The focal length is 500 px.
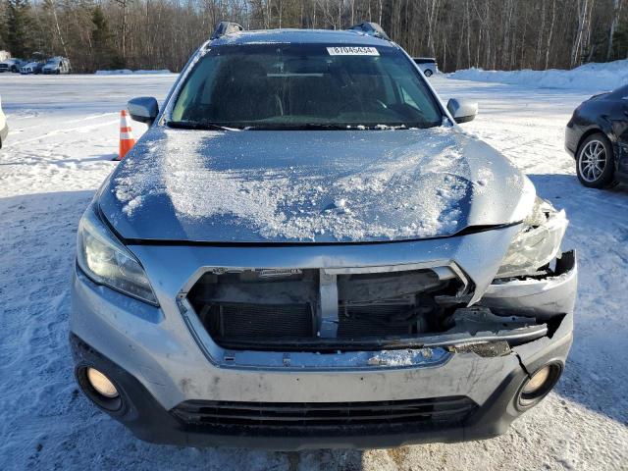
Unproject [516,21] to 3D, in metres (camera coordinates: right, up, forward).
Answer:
(18.11, 19.16, 44.62)

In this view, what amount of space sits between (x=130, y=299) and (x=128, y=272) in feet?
0.30

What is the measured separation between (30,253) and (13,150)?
4.85 m

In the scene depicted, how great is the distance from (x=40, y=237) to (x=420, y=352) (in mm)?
3885

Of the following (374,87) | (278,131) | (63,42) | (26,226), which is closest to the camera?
(278,131)

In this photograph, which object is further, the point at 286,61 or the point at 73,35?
the point at 73,35

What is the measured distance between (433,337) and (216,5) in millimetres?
64168

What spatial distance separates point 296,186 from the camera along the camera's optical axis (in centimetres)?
196

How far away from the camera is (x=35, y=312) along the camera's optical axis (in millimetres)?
3102

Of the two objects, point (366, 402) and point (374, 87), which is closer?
point (366, 402)

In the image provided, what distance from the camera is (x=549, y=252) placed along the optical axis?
1913 millimetres

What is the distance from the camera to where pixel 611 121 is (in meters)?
5.55

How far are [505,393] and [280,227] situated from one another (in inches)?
37.2

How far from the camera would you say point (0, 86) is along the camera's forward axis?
22078mm

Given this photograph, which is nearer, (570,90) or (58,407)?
(58,407)

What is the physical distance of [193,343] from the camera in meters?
1.57

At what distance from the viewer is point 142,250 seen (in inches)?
65.0

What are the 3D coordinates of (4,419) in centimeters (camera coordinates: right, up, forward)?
(-137, -82, 221)

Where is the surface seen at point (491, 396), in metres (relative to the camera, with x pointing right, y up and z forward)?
(0.59, -0.54, 1.67)

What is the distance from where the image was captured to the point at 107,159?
7289mm

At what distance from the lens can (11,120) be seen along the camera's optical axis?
1133cm

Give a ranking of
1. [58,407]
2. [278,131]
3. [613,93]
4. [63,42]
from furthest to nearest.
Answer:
[63,42] → [613,93] → [278,131] → [58,407]

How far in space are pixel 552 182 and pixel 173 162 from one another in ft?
17.4
